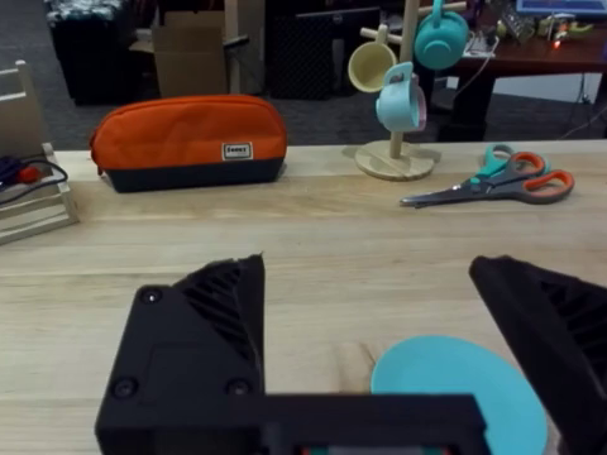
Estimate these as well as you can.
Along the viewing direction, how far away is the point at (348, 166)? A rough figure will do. roughly 62 centimetres
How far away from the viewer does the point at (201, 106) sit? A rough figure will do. roughly 53 centimetres
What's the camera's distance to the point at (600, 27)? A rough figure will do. roughly 166 centimetres
